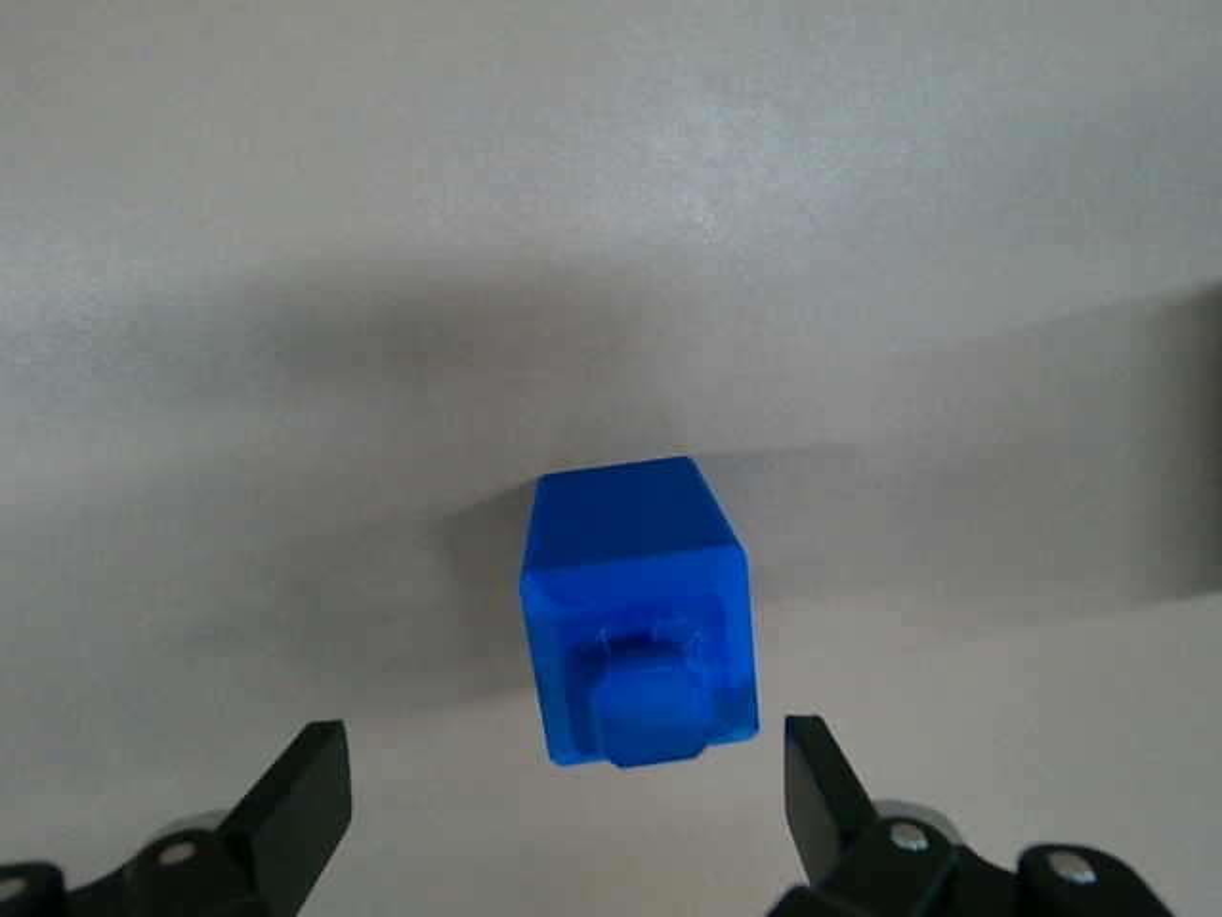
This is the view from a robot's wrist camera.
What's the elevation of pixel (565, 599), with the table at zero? Roughly 7.1 cm.
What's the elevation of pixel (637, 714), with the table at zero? Roughly 8.4 cm.
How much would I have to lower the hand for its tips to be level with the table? Roughly 6.9 cm.
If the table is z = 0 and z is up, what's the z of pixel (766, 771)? Roughly 0.0 cm.
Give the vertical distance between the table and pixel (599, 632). Roughly 7.3 cm.
